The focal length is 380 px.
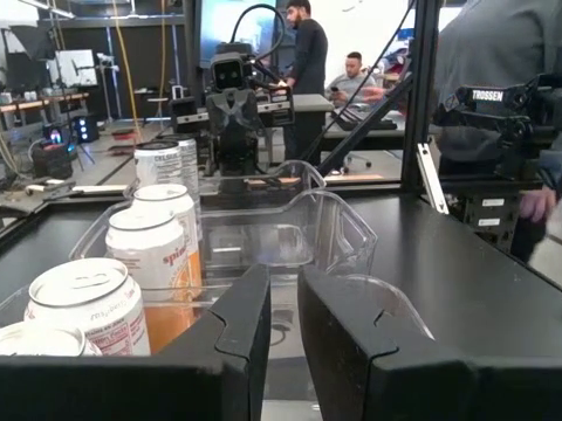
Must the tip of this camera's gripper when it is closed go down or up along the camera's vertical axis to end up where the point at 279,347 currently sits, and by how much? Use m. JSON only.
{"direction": "down", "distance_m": 0.107}

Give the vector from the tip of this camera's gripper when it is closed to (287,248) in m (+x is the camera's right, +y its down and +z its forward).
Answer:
(0.006, 0.034, 0.437)

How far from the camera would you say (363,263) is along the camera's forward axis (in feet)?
1.069

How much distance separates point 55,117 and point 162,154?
4378mm

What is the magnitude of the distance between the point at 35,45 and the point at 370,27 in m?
3.367

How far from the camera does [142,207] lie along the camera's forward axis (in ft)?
1.113

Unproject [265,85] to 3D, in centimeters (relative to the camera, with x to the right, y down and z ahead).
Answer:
(-2.5, -19.0, 57.9)

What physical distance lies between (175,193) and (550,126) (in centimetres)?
78.9

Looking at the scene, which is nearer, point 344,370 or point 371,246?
point 344,370

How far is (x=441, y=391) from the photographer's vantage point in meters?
0.042

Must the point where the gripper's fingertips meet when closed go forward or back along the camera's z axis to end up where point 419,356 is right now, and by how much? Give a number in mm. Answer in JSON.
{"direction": "back", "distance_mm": 51}

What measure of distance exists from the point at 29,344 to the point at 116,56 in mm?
4785

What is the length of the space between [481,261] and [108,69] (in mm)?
4661

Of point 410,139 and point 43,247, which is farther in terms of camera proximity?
point 410,139

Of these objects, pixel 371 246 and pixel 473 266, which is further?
pixel 473 266

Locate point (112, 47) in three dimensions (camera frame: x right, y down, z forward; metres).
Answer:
(-1.909, -1.855, 4.180)

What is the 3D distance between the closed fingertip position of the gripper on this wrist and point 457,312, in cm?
35.6

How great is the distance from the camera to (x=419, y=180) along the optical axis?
31.22 inches

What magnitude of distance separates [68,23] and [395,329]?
16.413 feet

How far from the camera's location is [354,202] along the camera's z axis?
74.3 cm

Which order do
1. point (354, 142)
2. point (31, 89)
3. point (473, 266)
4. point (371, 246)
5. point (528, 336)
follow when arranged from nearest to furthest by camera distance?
1. point (371, 246)
2. point (528, 336)
3. point (473, 266)
4. point (354, 142)
5. point (31, 89)

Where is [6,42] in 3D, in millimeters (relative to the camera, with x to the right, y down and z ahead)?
(-2754, -1688, 3605)

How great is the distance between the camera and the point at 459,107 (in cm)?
104.9

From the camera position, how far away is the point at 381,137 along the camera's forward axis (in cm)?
107.8

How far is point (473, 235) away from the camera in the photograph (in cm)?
59.0

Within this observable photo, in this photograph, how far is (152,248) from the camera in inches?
11.46

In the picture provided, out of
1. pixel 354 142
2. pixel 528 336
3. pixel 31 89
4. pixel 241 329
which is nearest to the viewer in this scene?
pixel 241 329
